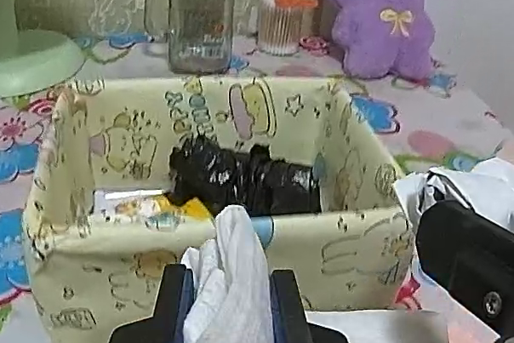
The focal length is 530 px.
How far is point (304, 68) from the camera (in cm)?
62.8
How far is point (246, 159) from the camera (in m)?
0.358
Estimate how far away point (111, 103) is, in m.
0.348
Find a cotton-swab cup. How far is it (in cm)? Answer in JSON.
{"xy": [286, 25], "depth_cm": 64.4}
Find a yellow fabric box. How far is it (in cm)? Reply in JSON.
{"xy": [116, 233], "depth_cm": 22.1}
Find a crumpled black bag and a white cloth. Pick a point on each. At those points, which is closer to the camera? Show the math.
Crumpled black bag: at (243, 174), depth ≈ 34.6 cm
White cloth: at (228, 335), depth ≈ 9.2 cm
Comparison: 9.2 < 34.6
Closer: white cloth
